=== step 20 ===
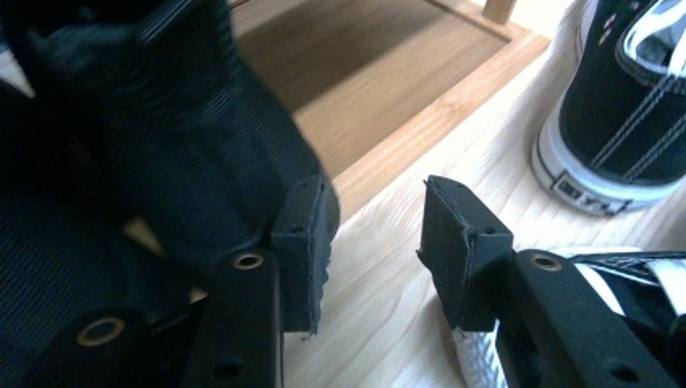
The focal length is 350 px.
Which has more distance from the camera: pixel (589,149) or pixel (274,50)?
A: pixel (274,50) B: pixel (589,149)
A: pixel (274,50)

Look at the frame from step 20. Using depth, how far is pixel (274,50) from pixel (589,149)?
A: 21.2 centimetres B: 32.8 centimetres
A: 21.2 centimetres

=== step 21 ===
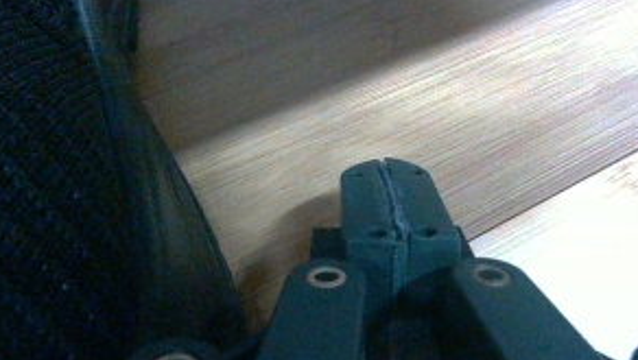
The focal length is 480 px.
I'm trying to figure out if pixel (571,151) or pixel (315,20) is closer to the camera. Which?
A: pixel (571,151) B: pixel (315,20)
A: pixel (571,151)

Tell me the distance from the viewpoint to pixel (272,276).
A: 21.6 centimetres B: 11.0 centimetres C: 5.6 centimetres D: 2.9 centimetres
B: 11.0 centimetres

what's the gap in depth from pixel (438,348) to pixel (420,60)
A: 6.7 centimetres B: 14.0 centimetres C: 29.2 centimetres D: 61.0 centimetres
A: 6.7 centimetres

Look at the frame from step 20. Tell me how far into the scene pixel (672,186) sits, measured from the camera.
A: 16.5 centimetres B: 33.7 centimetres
A: 16.5 centimetres

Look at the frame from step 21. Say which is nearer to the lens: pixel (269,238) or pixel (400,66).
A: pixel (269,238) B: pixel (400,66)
A: pixel (269,238)

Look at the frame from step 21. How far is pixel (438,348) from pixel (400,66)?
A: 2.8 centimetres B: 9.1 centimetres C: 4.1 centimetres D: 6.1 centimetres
B: 9.1 centimetres

